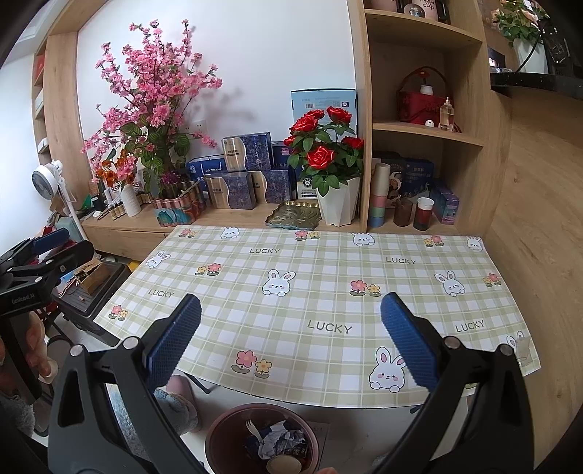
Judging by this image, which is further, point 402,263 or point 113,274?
point 113,274

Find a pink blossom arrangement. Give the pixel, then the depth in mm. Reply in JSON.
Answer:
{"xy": [153, 98], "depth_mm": 712}

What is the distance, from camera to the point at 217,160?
3.426ft

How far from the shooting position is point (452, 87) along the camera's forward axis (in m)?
0.599

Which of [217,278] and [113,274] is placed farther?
[113,274]

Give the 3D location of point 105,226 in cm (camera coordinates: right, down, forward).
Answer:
(-120.8, -4.6, 108.8)

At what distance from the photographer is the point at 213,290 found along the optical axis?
0.560 metres

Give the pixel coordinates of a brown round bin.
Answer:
(218, 434)

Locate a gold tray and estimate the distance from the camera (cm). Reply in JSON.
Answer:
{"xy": [293, 216], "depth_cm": 92.3}

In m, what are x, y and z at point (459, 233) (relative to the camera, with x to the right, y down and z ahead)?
(0.667, -0.002, 0.715)

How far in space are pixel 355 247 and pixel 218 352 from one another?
483 mm

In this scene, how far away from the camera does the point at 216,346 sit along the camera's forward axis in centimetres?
41.6

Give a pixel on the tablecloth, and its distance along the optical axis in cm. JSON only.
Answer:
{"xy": [328, 291], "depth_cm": 53.3}

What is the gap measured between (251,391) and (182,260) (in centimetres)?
49.4

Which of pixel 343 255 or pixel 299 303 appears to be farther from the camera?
pixel 343 255

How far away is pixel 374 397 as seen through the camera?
11.77 inches

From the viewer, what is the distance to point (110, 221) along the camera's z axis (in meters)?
1.133

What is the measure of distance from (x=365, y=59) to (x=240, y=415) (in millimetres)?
1005

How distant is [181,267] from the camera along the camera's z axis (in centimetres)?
65.0

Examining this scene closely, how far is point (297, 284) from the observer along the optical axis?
0.564m

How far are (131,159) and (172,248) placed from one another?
0.447m

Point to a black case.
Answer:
(98, 293)
